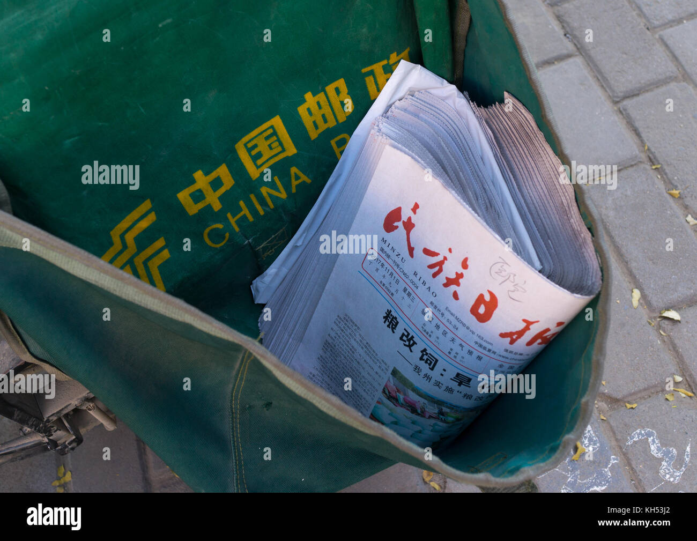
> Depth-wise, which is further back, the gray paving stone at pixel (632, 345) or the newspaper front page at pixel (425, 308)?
The gray paving stone is the farther one.
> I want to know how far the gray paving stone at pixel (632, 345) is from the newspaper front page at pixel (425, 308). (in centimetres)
roughly 54.0 centimetres
